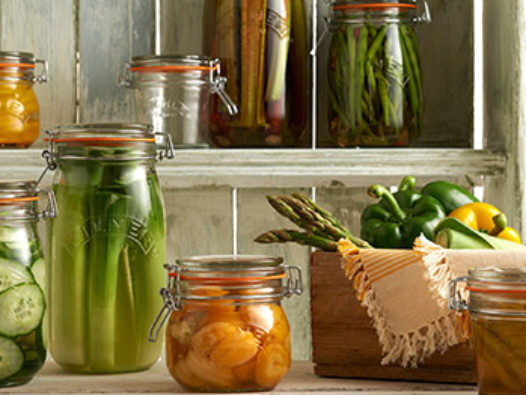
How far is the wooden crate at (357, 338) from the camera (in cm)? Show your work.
Endpoints: (311, 349), (471, 349)
Physical span ≈ 14.4 cm
Apparent span = 471 - 311 = 160 px
Focal length ≈ 2030 px
Distance = focal length * physical span / apparent span = 2030 * 14.4 / 160 = 182.7 cm
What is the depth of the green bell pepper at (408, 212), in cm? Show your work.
Endpoints: (361, 215), (445, 214)
Physical span ≈ 8.0 cm
Apparent span = sqrt((445 - 361)^2 + (215 - 214)^2) = 84 px
Distance = focal length * physical span / apparent span = 2030 * 8.0 / 84 = 193.3 cm
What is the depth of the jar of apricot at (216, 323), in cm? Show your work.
Endpoints: (149, 330), (290, 329)
Physical span ≈ 12.1 cm
Apparent span = sqrt((290 - 149)^2 + (330 - 329)^2) = 141 px
Distance = focal length * physical span / apparent span = 2030 * 12.1 / 141 = 174.2 cm
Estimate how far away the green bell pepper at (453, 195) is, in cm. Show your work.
Endpoints: (420, 190), (479, 200)
Physical span ≈ 5.8 cm
Apparent span = sqrt((479 - 420)^2 + (200 - 190)^2) = 60 px
Distance = focal length * physical span / apparent span = 2030 * 5.8 / 60 = 196.2 cm
